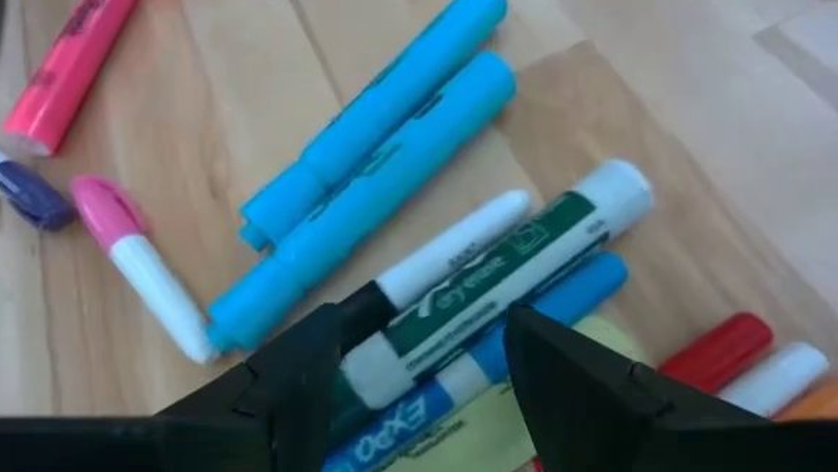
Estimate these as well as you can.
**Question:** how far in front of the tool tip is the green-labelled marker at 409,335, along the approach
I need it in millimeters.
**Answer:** 6 mm forward.

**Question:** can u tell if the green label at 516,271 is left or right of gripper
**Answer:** Right, I think.

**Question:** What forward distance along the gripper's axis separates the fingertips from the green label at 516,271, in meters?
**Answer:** Looks like 0.013 m.

